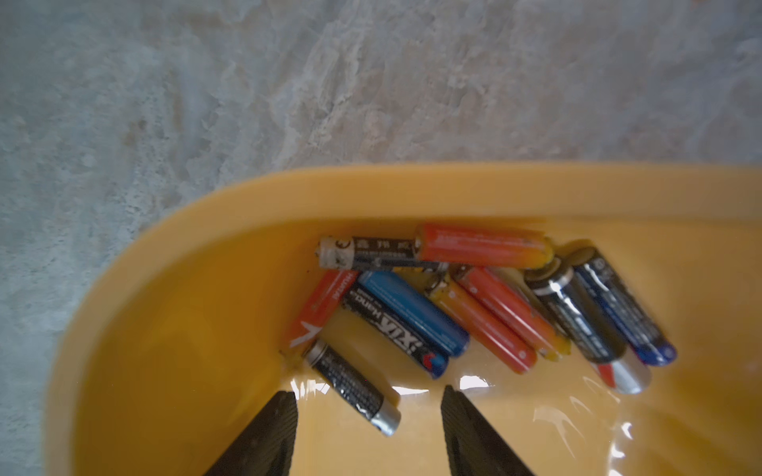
The left/right gap between the gripper fingers and the black battery measures 8 millimetres to the left.
The range from the camera to the black battery is 99 millimetres.
